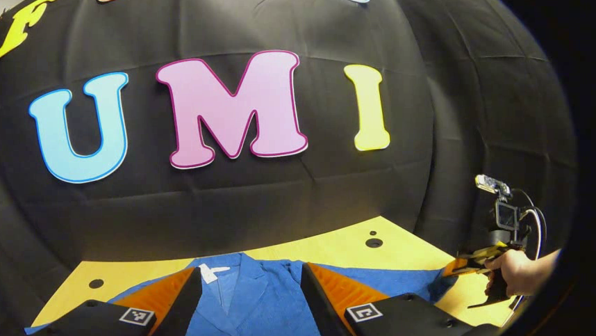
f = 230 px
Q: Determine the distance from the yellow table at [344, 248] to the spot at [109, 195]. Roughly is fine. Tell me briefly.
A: Around 73 cm, point to point.
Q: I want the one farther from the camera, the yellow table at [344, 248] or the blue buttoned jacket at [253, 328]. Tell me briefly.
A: The farther one is the yellow table.
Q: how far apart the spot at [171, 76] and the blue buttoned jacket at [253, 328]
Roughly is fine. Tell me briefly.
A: It's about 69 cm.
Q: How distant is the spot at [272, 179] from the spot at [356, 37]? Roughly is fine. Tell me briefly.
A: It's about 60 cm.
